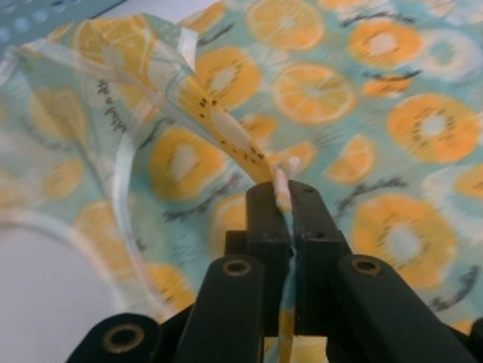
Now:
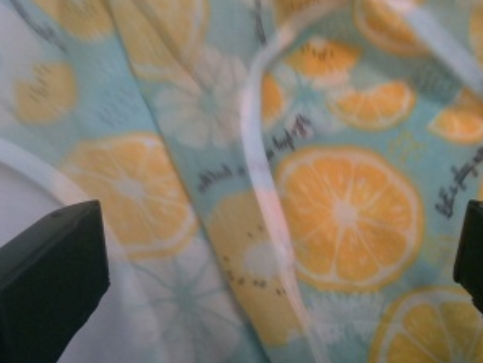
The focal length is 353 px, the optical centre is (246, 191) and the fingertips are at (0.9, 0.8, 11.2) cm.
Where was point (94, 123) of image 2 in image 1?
[94, 191]
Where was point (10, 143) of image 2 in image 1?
[43, 214]
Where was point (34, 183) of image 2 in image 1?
[56, 237]
